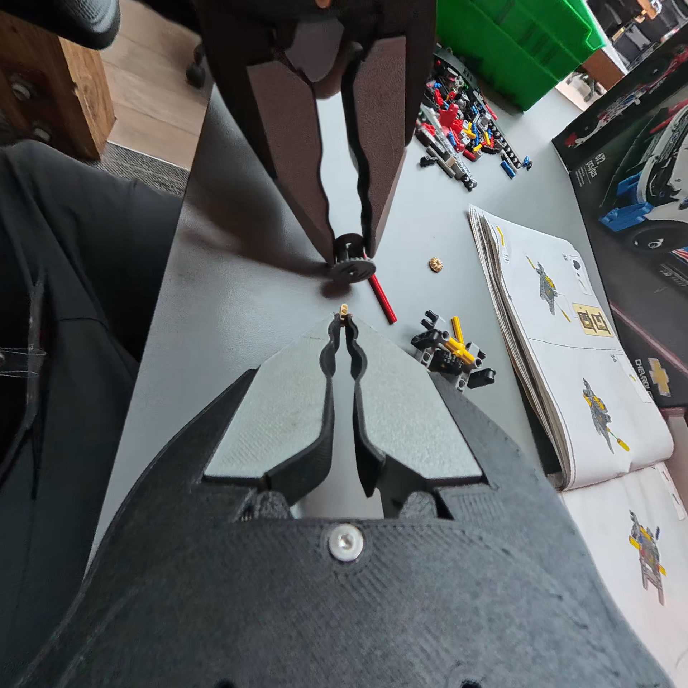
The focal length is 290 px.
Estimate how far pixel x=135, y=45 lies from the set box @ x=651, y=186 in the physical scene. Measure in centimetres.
Looks like 157.7 centimetres.
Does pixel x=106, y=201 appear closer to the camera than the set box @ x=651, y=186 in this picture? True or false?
True
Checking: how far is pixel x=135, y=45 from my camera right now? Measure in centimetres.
103.3 centimetres from the camera.
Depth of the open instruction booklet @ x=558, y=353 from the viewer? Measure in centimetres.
The open instruction booklet @ x=558, y=353 sits about 27.1 centimetres away.
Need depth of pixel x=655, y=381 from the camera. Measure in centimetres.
Depth: 31.8 centimetres.
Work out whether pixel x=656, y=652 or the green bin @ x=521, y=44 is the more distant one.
The green bin @ x=521, y=44 is the farther one.
